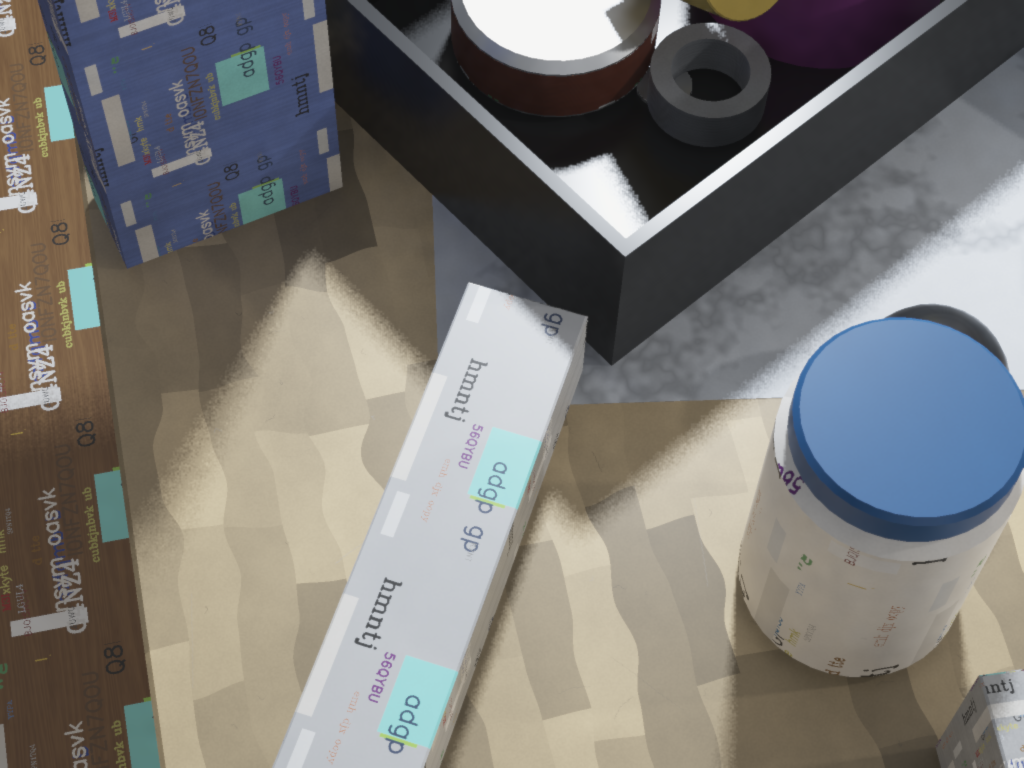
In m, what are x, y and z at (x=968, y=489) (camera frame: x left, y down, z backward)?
(-0.136, 0.032, -0.587)

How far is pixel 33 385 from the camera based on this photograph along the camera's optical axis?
4.725 ft

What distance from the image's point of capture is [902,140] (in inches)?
31.58

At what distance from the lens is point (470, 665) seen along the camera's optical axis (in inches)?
26.31

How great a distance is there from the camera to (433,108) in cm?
73.4

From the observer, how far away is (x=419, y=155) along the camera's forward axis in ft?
2.531

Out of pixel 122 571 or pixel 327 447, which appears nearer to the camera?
pixel 327 447

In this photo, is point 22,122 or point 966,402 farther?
point 22,122

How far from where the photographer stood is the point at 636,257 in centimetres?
69.0

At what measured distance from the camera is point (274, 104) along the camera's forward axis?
2.372 ft

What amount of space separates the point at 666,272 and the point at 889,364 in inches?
5.16

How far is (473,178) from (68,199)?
0.849 meters

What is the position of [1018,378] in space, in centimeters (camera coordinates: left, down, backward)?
(-19.3, -0.2, -74.7)

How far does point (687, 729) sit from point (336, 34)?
29.9 centimetres

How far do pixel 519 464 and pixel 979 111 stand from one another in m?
0.271

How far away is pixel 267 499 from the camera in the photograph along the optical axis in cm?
71.6

